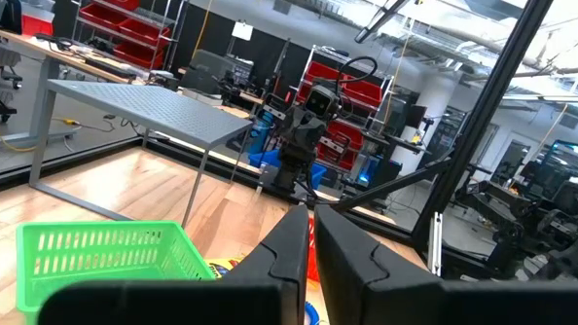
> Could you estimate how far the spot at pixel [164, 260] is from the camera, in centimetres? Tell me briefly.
Relative to the camera, the spot at pixel [164, 260] sits at a depth of 36.7 cm.
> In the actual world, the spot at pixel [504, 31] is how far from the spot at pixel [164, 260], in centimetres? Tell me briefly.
distance from the spot at pixel [504, 31] to the spot at pixel [164, 260] is roughly 438.1 cm
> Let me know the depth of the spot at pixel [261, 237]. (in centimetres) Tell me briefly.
The z-distance from the camera to the spot at pixel [261, 237] is 54.3 cm.
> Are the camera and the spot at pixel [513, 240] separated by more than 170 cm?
No.
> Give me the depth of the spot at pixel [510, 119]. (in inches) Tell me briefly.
The z-distance from the camera to the spot at pixel [510, 119] is 157.9 in.
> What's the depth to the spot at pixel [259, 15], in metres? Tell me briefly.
The camera is separated from the spot at pixel [259, 15] by 4.075 m.
